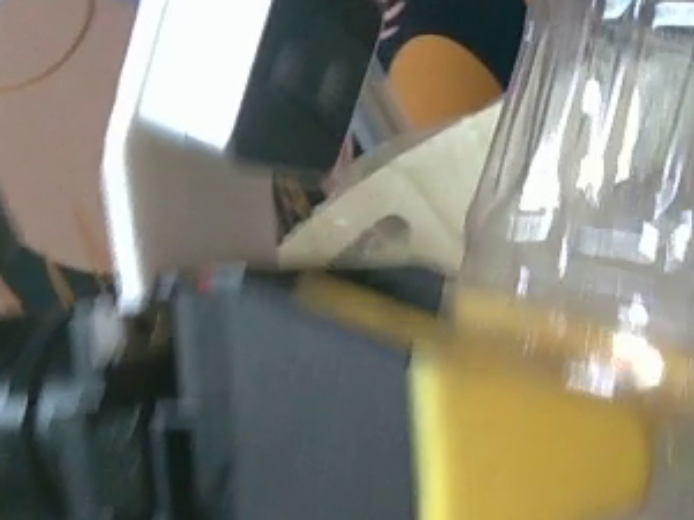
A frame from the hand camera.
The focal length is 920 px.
the point at [535, 426] camera depth: 12.7 cm
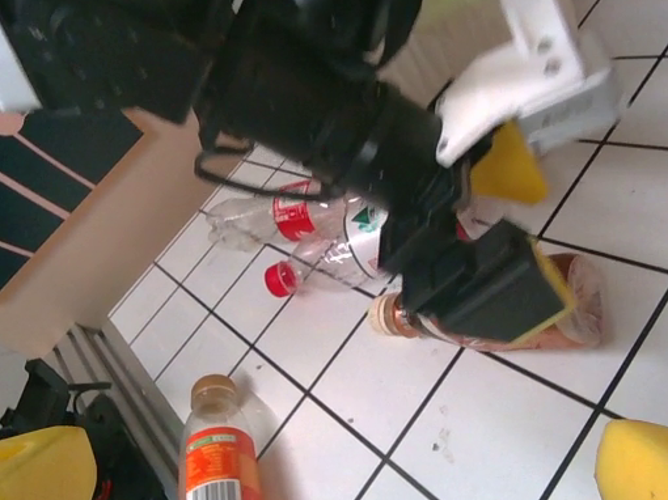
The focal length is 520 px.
the point at [350, 457] camera depth: 37.0 cm
